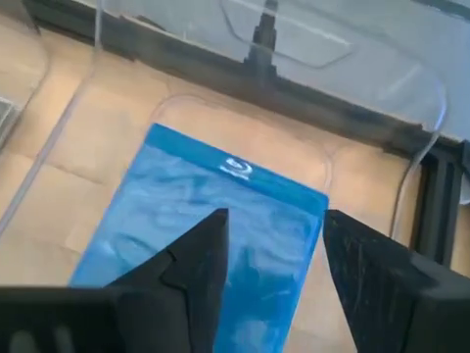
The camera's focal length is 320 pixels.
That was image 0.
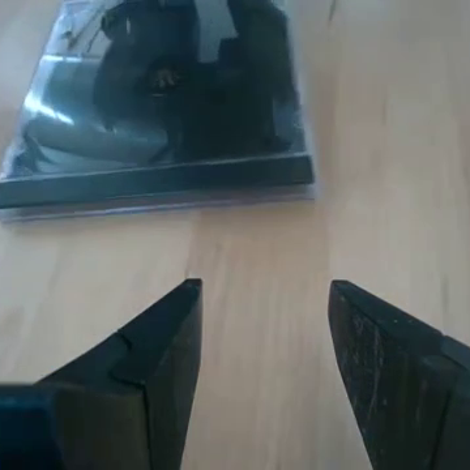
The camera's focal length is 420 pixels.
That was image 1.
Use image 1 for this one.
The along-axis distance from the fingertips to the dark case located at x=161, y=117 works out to 77 millimetres.
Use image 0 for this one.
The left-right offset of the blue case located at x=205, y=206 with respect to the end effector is 35 millimetres to the left.
